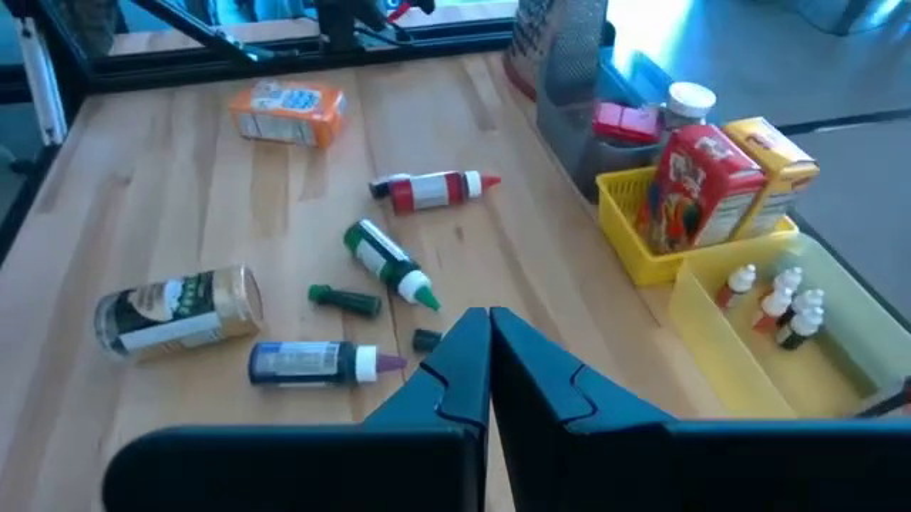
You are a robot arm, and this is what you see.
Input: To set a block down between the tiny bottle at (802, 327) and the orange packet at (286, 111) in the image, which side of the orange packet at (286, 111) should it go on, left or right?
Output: right
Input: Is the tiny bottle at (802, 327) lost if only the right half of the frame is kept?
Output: no
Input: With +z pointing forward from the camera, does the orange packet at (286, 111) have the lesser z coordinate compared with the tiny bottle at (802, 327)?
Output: no
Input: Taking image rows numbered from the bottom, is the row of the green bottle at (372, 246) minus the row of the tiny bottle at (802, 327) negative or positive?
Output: positive
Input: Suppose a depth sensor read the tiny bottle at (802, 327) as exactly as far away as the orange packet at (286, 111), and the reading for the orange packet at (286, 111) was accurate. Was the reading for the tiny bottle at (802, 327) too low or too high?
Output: too high
